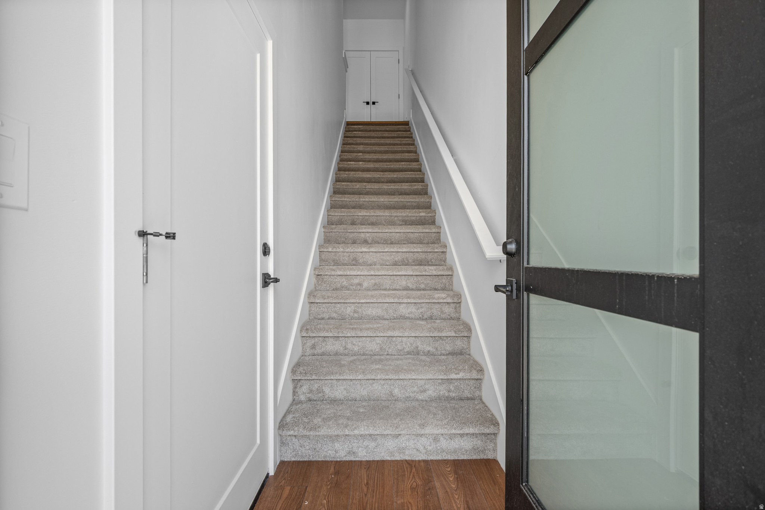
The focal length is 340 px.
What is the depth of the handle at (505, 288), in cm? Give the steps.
Edge pixels: (494, 288), (516, 288)
Real size ≈ 7.5 cm
Apparent size = 516 - 494 = 22 px
Distance from the camera = focal length * real size / apparent size = 340 * 7.5 / 22 = 115.9 cm
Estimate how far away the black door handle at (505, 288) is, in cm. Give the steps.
Edge pixels: (494, 288), (516, 288)
Real size ≈ 7.5 cm
Apparent size = 516 - 494 = 22 px
Distance from the camera = focal length * real size / apparent size = 340 * 7.5 / 22 = 115.9 cm
